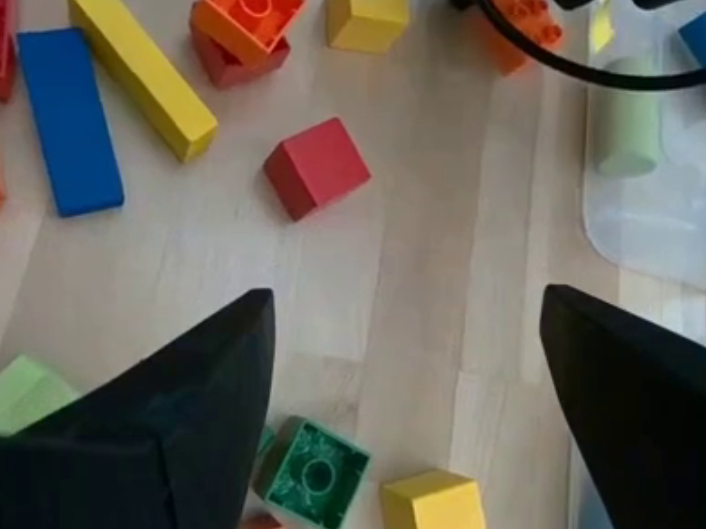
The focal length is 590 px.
**A sideways reach starts at the long yellow bar seen at (129, 55) and ends at the yellow cube seen at (368, 0). Which image direction is that, left or right?**
right

**To put the long yellow bar seen at (129, 55) at the image centre by sliding the object itself, should it move left or right?**
right

**If the blue block seen at (53, 51) were pushed sideways until it fit snugly against the yellow cube seen at (368, 0), which way would it travel in the photo, right or left?**
right

